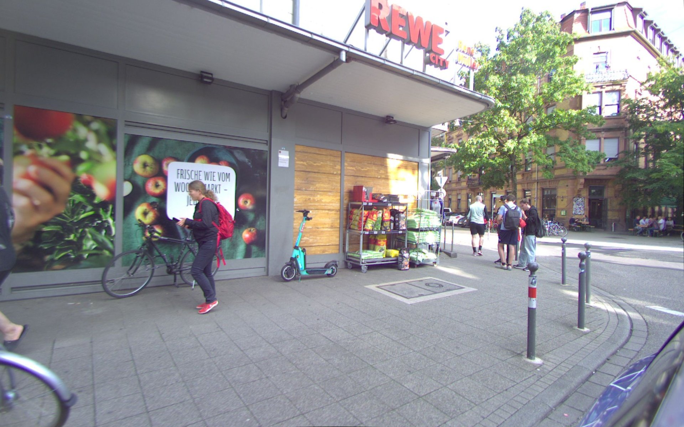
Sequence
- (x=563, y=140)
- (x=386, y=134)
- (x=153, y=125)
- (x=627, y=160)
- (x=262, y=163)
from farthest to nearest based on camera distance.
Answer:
(x=627, y=160) → (x=563, y=140) → (x=386, y=134) → (x=262, y=163) → (x=153, y=125)

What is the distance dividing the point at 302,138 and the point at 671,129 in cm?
3016

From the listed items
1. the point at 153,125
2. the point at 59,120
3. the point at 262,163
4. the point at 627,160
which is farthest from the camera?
the point at 627,160

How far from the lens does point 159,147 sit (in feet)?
18.4

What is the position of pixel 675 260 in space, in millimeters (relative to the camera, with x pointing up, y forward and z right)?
(-1498, 10830, 10344)

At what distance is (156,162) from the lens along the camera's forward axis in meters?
5.55

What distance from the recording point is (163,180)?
5687 mm

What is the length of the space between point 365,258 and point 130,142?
15.2ft

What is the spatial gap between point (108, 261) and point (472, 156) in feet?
99.2

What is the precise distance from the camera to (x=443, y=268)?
800 cm

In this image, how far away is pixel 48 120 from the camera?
479 centimetres

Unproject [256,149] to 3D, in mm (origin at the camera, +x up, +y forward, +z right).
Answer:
(1058, 6469, -1485)

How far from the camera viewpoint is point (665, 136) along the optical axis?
26458mm

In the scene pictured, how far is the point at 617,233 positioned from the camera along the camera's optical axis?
2445 cm

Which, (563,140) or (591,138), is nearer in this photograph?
(563,140)

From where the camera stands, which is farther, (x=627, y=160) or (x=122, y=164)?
(x=627, y=160)

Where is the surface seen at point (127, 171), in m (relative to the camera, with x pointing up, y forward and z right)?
(0.55, 5.34, -3.17)

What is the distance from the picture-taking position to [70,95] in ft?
16.2

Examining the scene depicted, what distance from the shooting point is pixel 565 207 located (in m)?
30.7

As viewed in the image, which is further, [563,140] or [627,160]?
[627,160]

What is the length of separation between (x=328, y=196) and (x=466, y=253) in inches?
219

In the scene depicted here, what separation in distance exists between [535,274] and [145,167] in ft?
26.4

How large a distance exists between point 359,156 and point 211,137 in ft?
10.7
